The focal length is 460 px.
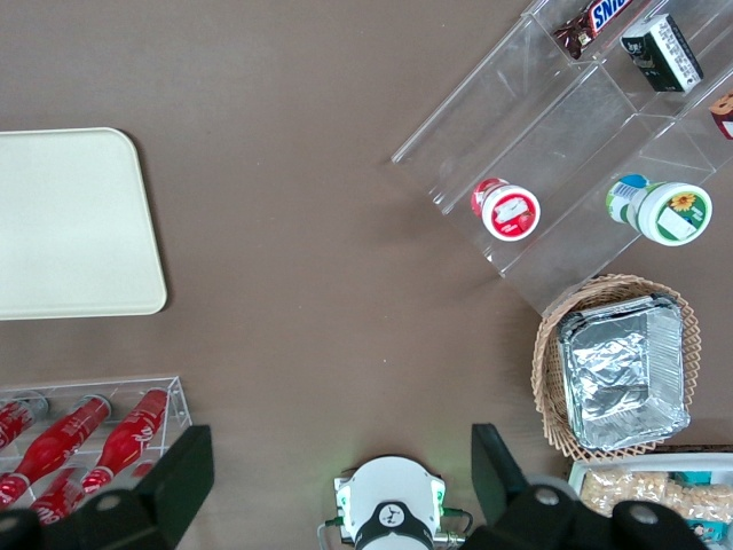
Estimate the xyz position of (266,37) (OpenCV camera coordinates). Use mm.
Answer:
(-128, -279, 544)

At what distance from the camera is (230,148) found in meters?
0.584

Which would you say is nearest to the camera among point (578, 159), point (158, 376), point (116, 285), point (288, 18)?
point (288, 18)

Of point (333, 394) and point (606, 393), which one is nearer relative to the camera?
point (606, 393)

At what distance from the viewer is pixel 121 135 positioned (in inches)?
22.59

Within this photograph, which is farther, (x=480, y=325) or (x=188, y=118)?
(x=480, y=325)

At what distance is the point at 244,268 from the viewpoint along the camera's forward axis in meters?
0.637

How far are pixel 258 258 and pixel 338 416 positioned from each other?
28.5 centimetres

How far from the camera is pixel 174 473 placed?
118 mm

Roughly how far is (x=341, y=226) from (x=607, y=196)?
1.053 ft

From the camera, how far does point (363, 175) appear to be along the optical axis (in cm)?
59.6

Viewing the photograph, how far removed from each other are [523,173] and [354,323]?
0.312 meters

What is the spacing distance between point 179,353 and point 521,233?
0.525m

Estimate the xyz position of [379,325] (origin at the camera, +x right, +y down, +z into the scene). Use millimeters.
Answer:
(9, 80, 668)

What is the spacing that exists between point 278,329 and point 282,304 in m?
0.041

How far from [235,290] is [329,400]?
22.6cm

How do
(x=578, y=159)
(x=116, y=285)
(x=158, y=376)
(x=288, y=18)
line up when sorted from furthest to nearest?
(x=158, y=376) > (x=116, y=285) > (x=578, y=159) > (x=288, y=18)

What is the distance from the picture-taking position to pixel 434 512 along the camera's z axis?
2.504 ft

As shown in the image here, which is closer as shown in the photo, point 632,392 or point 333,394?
point 632,392

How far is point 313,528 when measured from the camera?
0.800 m

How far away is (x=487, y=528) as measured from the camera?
92mm

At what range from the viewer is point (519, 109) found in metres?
0.570

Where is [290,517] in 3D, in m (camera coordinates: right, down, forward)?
(-0.144, 0.426, 0.791)
